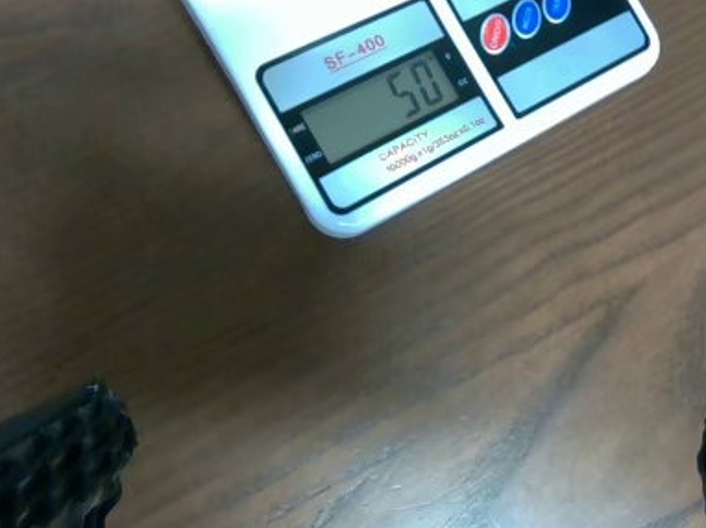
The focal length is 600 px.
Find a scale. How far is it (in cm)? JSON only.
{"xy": [422, 19], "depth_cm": 21.0}
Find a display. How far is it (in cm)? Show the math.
Position in the image: (409, 91)
Endpoints: (314, 138), (443, 74)
Span in pixels = √((443 − 314)² + (138 − 74)²) = 144 px
Real span ≈ 5.0 cm
Depth = focal length × real span ÷ span in pixels = 600 × 5.0 ÷ 144 = 20.8 cm
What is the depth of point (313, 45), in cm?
19.9
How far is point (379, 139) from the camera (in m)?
0.20
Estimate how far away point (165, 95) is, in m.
0.21
